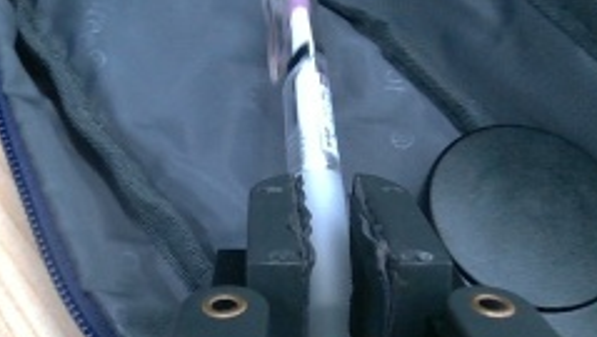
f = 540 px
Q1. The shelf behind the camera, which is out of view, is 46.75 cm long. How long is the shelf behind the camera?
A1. The shelf behind the camera is 46.75 cm long.

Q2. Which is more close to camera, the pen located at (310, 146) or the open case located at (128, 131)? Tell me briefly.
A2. Looks like the pen.

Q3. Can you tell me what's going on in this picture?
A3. A black gripper is holding a slim white pen-like object above the dark fabric interior of an open bag or case, with a round dark disc to the right.

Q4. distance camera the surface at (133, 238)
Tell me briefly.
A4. Looks like 12.9 centimeters.

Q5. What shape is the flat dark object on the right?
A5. Round, like a disc.

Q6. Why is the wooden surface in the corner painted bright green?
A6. It isn't green; it's light tan.

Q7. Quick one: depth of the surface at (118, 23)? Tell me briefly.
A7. 15.6 centimeters or so.

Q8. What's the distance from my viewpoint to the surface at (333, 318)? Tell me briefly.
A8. 9.0 centimeters, roughly.

